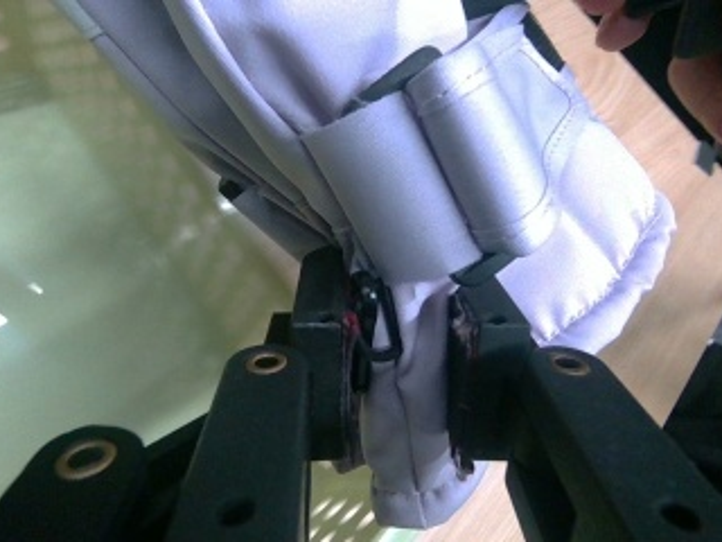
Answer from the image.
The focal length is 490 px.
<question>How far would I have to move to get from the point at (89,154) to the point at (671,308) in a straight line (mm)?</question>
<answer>about 428 millimetres</answer>
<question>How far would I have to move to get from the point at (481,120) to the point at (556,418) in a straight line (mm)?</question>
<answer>about 43 millimetres</answer>
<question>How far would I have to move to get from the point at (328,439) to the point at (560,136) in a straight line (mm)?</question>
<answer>about 70 millimetres</answer>
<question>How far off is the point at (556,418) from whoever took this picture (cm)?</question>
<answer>about 6.3 centimetres</answer>
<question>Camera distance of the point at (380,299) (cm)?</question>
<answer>about 8.7 centimetres</answer>
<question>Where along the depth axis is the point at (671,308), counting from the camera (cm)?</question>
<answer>about 40.0 centimetres</answer>
